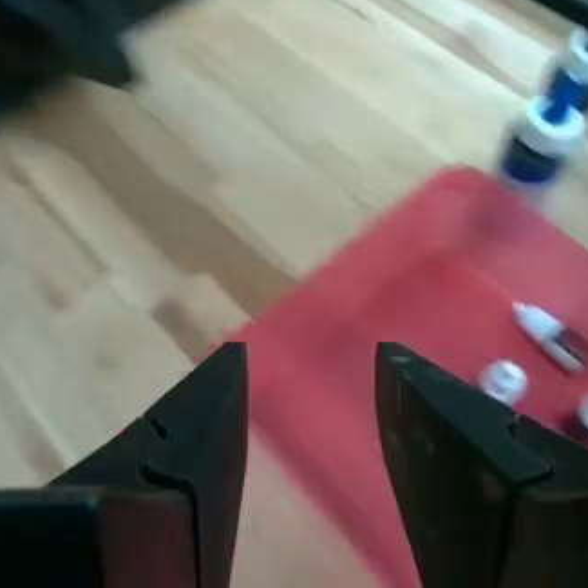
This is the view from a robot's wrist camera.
Input: If an object sitting exactly at the photo's centre swapped places with the red tray seen at 462,254, which way would the red tray seen at 462,254 move, left or right? Answer in JSON.
Output: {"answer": "left"}
Input: Does the part of the red tray seen at 462,254 lie within pixel columns 0 to width / 2? Answer in JSON.
Output: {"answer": "no"}
